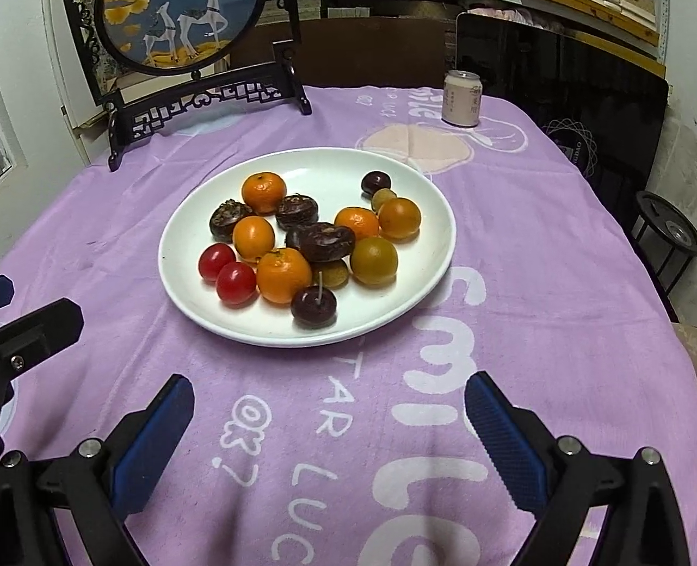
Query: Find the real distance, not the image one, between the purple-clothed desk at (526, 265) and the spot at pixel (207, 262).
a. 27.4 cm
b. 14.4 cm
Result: a.
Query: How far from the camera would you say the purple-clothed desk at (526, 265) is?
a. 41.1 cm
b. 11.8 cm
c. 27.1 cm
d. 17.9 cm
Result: c.
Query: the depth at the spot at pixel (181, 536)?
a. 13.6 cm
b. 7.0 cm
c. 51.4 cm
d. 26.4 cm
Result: a.
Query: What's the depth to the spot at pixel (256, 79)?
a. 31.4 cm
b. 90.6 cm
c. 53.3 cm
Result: c.
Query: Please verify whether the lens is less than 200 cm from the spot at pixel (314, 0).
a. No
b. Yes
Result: b.
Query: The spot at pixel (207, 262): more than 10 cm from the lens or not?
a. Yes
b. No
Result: a.
